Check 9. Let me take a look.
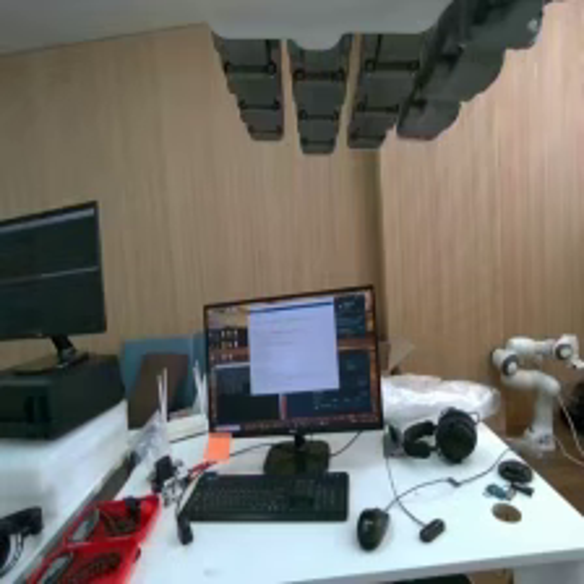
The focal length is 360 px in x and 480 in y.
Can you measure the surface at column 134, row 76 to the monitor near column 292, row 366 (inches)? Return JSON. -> {"value_in": 100.7}
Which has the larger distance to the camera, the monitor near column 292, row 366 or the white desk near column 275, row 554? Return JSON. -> {"value": "monitor"}
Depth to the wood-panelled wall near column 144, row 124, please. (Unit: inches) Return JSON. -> {"value_in": 110.1}
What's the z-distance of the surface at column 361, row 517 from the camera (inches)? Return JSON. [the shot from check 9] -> {"value_in": 31.9}
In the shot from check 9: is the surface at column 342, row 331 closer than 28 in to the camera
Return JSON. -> {"value": false}
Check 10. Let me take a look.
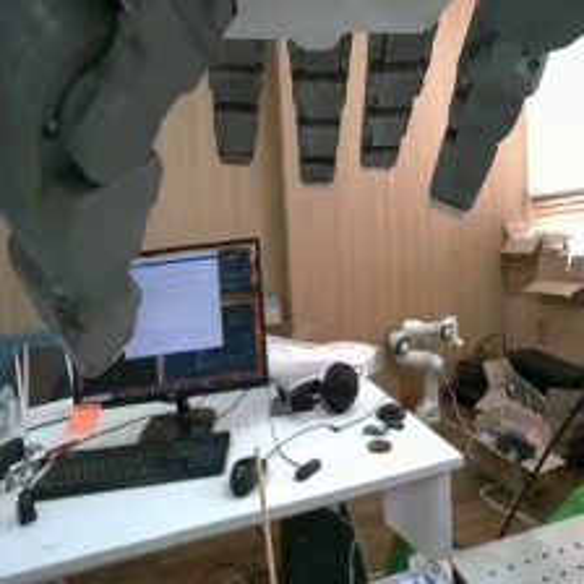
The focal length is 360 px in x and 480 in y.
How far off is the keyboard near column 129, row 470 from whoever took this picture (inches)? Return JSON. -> {"value_in": 32.4}
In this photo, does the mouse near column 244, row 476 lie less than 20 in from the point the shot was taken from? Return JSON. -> {"value": false}
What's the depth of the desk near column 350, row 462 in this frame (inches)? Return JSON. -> {"value_in": 31.4}
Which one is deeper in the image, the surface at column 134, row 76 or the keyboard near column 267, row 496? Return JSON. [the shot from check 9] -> {"value": "surface at column 134, row 76"}
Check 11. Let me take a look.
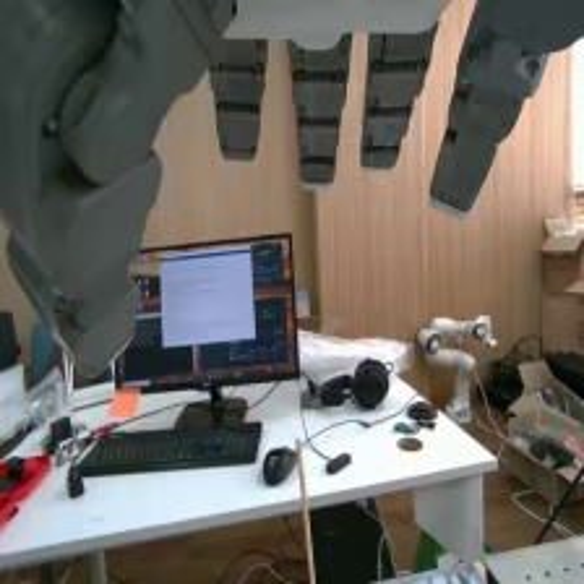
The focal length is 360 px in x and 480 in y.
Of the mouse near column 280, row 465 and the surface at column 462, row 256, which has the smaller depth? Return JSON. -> {"value": "mouse near column 280, row 465"}
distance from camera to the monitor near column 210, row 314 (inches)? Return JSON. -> {"value_in": 41.2}
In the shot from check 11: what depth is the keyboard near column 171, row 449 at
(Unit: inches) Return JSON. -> {"value_in": 34.7}
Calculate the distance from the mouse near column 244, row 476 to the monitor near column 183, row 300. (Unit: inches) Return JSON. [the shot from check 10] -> {"value_in": 17.3}
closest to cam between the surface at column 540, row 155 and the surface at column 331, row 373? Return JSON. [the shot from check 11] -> {"value": "surface at column 331, row 373"}
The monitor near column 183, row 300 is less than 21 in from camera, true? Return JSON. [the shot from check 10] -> {"value": false}
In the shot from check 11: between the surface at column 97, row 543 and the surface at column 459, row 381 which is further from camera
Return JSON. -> {"value": "surface at column 459, row 381"}
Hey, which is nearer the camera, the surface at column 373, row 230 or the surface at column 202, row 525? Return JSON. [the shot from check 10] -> {"value": "surface at column 202, row 525"}
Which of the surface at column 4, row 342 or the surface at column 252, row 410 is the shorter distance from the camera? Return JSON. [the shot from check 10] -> {"value": "surface at column 252, row 410"}
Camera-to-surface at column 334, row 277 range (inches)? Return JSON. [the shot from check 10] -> {"value_in": 106.8}
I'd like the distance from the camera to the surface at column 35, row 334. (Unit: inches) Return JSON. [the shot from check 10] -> {"value_in": 90.3}
